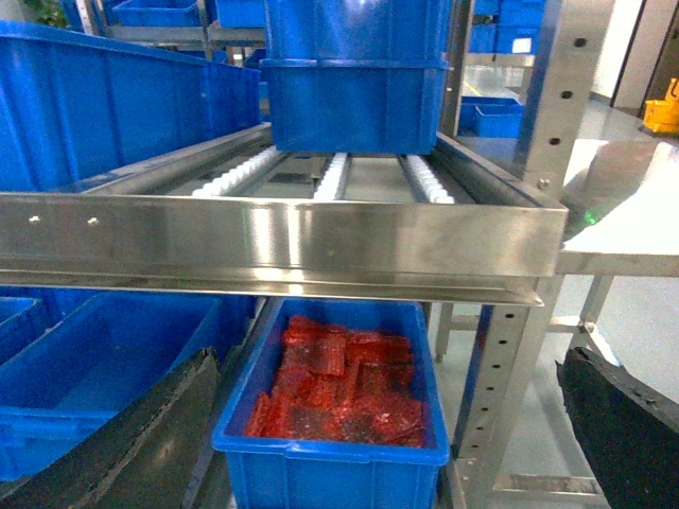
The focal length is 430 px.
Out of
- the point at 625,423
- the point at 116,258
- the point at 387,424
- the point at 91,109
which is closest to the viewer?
the point at 625,423

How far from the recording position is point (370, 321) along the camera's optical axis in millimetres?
1048

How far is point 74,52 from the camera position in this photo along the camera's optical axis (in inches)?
17.80

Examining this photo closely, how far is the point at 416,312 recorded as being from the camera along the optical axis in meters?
0.999

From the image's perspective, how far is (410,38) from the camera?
761mm

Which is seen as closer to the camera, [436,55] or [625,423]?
[625,423]

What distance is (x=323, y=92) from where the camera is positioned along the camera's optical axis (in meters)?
0.810

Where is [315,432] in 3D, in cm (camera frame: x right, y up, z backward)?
(-5.3, -29.1, -73.5)

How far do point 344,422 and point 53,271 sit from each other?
52.6 centimetres

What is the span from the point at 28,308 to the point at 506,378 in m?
1.050

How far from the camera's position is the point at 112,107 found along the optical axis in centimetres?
53.1

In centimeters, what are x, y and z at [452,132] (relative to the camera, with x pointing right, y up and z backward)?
(27.1, 33.8, -108.2)

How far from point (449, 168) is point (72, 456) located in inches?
31.29

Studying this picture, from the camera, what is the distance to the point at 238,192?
0.603 metres

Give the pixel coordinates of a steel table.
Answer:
(637, 223)

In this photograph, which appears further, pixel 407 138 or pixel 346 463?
pixel 407 138

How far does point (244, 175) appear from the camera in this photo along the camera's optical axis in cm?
66.3

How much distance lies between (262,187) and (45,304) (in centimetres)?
78.5
